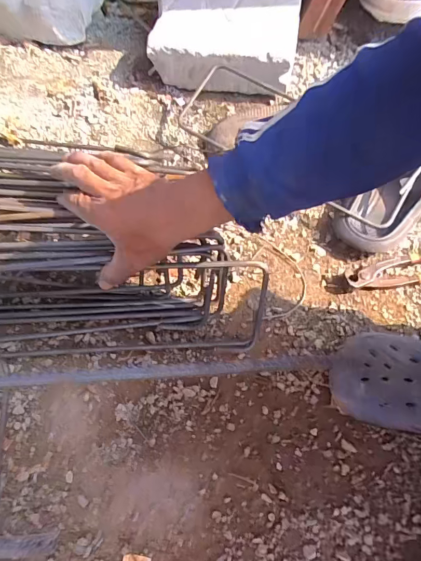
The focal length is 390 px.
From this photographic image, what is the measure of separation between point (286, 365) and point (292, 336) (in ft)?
0.708

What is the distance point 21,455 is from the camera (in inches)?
16.20

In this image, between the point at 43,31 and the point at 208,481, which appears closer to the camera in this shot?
the point at 208,481

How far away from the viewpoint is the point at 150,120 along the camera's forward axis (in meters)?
0.648

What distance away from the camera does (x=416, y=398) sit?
41.7cm

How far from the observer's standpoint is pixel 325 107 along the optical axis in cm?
29.9

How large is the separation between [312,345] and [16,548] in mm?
377

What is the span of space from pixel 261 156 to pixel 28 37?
2.069 ft

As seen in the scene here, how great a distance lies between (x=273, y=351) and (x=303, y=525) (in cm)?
18.5

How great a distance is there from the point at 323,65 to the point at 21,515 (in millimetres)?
847

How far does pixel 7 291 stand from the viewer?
1.604 feet

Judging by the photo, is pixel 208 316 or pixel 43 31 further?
pixel 43 31

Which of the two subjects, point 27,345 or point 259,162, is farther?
point 27,345

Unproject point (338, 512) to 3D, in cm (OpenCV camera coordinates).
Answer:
(13.2, 24.2, 41.5)

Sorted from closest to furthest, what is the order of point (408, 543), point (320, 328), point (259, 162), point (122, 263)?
point (259, 162) < point (122, 263) < point (408, 543) < point (320, 328)

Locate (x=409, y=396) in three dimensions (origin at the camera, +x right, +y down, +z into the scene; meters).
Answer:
(0.205, 0.120, 0.419)

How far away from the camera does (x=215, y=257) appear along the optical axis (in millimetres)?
418

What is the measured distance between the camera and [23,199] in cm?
43.3

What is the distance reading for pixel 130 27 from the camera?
29.39 inches

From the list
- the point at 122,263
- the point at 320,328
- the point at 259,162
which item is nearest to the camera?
the point at 259,162

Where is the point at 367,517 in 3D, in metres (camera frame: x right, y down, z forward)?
(0.161, 0.246, 0.416)

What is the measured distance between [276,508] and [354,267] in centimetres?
32.4

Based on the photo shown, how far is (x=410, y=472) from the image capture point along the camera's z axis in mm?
439
